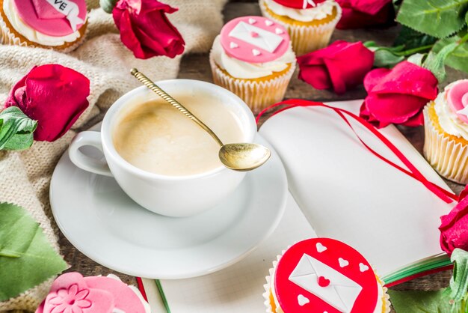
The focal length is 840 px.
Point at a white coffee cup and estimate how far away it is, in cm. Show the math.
Location: (161, 184)
Endpoints: (69, 157), (252, 141)
Apparent span = √((252 − 69)² + (157 − 141)²) = 184 px
Physical span ≈ 11.9 cm
Depth = focal length × physical span ÷ apparent span = 840 × 11.9 ÷ 184 = 54.3 cm
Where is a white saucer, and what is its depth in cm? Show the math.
Location: (164, 235)
Endpoints: (57, 222), (279, 222)
Apparent span = 279 − 57 = 222 px
Physical span ≈ 14.7 cm
Depth = focal length × physical span ÷ apparent span = 840 × 14.7 ÷ 222 = 55.6 cm
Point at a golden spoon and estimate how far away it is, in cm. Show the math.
Location: (226, 152)
Endpoints: (130, 71), (259, 165)
Apparent span = √((259 − 130)² + (165 − 71)²) = 160 px
Physical span ≈ 10.5 cm
Depth = focal length × physical span ÷ apparent span = 840 × 10.5 ÷ 160 = 55.1 cm
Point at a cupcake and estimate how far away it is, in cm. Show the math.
Location: (253, 61)
Endpoints: (237, 18), (271, 104)
Apparent span = √((271 − 237)² + (104 − 18)²) = 92 px
Physical span ≈ 7.2 cm
Depth = focal length × physical span ÷ apparent span = 840 × 7.2 ÷ 92 = 65.7 cm
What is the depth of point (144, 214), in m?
0.57
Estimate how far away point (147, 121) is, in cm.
58.1
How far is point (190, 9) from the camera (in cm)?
71.8
